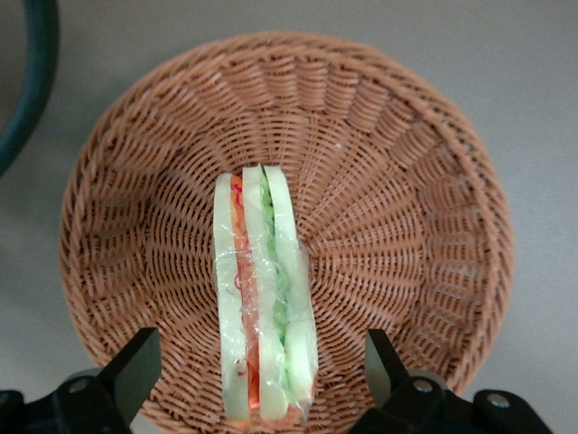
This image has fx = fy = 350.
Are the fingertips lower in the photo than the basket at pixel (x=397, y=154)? yes
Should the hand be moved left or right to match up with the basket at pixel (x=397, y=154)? right
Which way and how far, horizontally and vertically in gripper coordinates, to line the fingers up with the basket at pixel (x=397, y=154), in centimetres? right: 9 centimetres, up: 8 centimetres
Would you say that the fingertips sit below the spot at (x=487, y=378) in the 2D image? no
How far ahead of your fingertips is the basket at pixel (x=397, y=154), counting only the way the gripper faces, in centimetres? ~9 centimetres
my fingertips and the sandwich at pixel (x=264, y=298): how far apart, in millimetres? ~25 millimetres
